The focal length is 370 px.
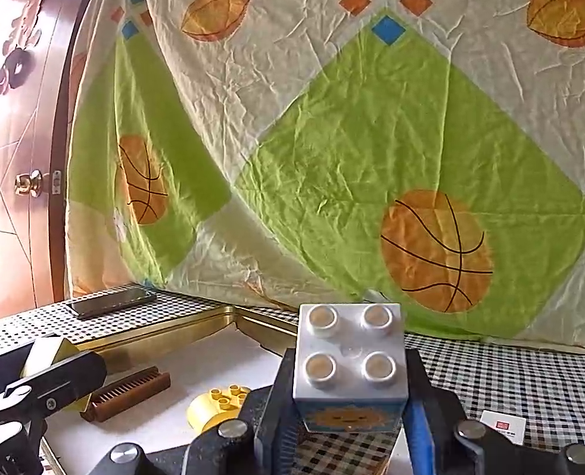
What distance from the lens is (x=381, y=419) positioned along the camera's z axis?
0.096m

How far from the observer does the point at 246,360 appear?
0.395m

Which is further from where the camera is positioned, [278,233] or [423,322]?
[278,233]

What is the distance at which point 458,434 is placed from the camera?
6.8cm

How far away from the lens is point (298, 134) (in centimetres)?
50.9

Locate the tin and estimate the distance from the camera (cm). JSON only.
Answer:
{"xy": [249, 319], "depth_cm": 44.1}

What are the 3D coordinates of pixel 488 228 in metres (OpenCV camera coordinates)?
(0.248, -0.015, 0.420)

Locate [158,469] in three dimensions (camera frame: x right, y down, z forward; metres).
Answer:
(-0.033, 0.051, 0.067)

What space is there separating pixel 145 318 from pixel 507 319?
0.526 meters

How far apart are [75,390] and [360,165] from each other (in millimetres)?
428

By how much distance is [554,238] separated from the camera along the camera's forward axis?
1.260 feet

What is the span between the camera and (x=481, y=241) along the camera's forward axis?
1.394 ft

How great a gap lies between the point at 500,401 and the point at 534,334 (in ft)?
0.526

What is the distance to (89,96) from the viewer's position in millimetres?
662

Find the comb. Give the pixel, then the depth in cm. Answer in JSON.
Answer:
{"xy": [129, 390], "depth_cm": 28.3}

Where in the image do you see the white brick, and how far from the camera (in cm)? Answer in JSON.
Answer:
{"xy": [349, 366], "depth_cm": 9.4}

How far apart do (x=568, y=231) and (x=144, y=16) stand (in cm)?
85.6

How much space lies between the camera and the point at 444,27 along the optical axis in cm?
41.8

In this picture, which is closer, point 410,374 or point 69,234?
point 410,374
